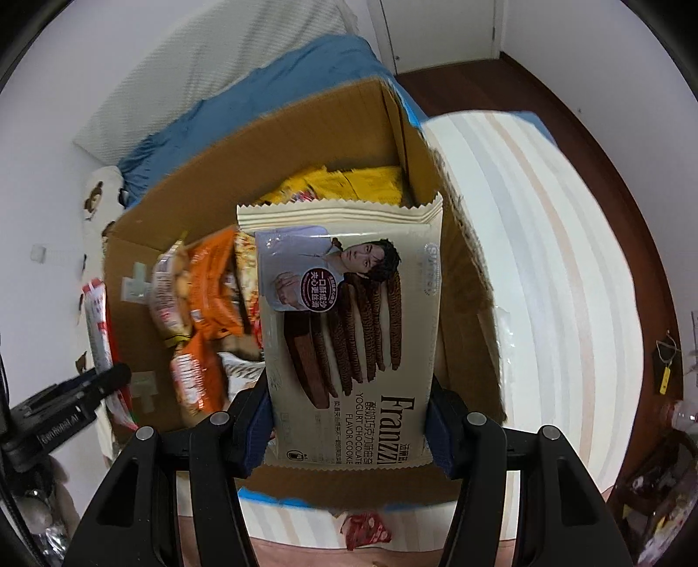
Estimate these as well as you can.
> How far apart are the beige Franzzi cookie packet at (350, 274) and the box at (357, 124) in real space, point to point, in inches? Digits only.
5.9
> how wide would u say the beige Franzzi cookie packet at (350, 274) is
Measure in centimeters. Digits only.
5.7
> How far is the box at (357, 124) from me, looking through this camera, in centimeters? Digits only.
17.1
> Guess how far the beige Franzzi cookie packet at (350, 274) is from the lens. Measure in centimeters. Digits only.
8.0
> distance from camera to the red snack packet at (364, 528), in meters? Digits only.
0.191
